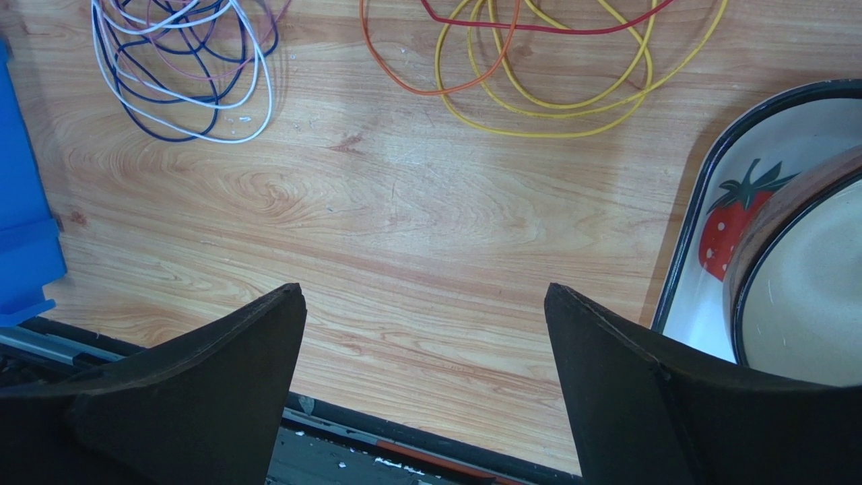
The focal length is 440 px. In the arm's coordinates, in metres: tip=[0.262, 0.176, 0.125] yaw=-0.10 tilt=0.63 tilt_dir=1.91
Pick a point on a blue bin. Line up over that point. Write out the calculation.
Blue bin: at (31, 256)
Where the gripper would land: (482, 212)
Gap right in the image ≈ -0.365 m
Gap up in the image ≈ -0.058 m
Image right, in the arm's axes = (cos(yaw), sin(yaw)) = (cos(-0.10), sin(-0.10)) = (0.995, -0.100)
Image up, in the arm's axes = (-sin(yaw), cos(yaw)) = (0.100, 0.995)
Move = gap right × image right + gap up × image up = -0.365 × (0.995, -0.100) + (-0.058) × (0.100, 0.995) = (-0.369, -0.021) m
New position = tip + move = (0.262, 0.176) + (-0.369, -0.021) = (-0.107, 0.155) m
Distance to move = √((-0.369)² + (-0.021)²) = 0.370 m
Already lined up (within 0.02 m)? 0.370 ≥ 0.02, so no
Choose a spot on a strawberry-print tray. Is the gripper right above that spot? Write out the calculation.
Strawberry-print tray: at (800, 126)
Where the gripper would land: (482, 212)
Gap right in the image ≈ 0.139 m
Gap up in the image ≈ 0.050 m
Image right, in the arm's axes = (cos(yaw), sin(yaw)) = (cos(-0.10), sin(-0.10)) = (0.995, -0.100)
Image up, in the arm's axes = (-sin(yaw), cos(yaw)) = (0.100, 0.995)
Move = gap right × image right + gap up × image up = 0.139 × (0.995, -0.100) + 0.050 × (0.100, 0.995) = (0.143, 0.036) m
New position = tip + move = (0.262, 0.176) + (0.143, 0.036) = (0.405, 0.212) m
Distance to move = √(0.143² + 0.036²) = 0.147 m
Lined up (within 0.02 m)? 0.147 ≥ 0.02, so no
